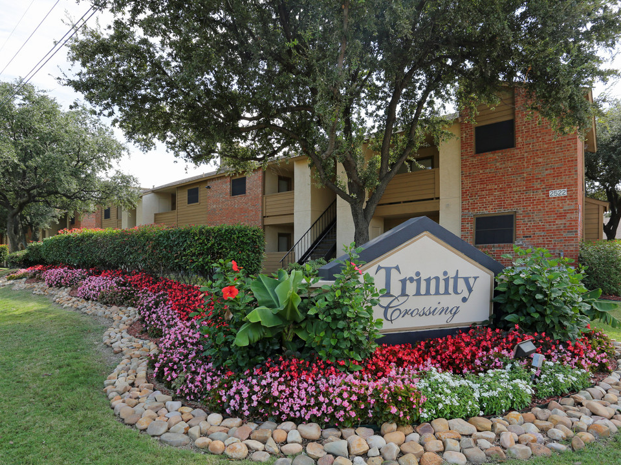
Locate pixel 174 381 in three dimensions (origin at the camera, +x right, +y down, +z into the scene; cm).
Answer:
(-151, 165, 409)

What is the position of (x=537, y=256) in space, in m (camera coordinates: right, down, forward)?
(3.07, 0.32, 5.07)

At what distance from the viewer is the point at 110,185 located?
2196cm

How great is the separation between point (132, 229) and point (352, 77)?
6938 mm

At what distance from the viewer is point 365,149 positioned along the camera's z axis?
14.1 meters

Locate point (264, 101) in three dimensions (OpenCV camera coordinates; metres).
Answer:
(-1.21, -3.48, 9.78)

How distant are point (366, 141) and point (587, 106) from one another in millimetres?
6346

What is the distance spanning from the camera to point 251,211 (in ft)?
59.2

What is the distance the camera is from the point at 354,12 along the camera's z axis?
754 centimetres

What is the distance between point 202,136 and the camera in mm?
10354

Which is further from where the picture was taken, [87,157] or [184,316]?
[87,157]

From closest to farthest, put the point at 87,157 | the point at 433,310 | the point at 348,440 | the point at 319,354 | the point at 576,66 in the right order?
the point at 348,440
the point at 319,354
the point at 433,310
the point at 576,66
the point at 87,157

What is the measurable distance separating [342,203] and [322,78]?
6.87 m

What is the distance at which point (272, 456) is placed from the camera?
286cm

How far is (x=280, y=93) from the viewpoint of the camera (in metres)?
9.58

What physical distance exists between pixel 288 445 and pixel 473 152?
11085mm

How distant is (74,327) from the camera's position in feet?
21.3

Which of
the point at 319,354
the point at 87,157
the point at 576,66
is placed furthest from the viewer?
the point at 87,157

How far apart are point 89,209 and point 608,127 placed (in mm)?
28436

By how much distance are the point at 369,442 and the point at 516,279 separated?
303 centimetres

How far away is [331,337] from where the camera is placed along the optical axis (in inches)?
140

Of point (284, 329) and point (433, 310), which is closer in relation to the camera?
point (284, 329)

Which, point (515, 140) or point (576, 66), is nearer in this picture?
point (576, 66)
